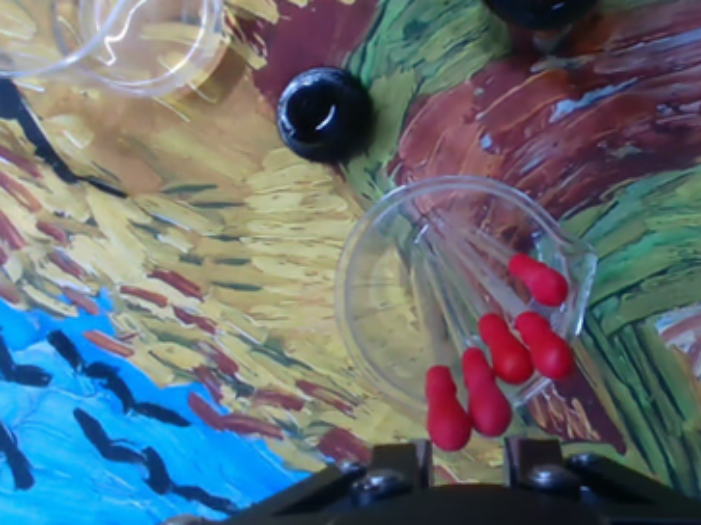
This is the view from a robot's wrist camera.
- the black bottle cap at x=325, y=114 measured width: 42 mm.
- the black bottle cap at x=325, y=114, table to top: 22 mm.
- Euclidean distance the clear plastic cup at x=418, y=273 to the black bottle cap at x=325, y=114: 85 mm.
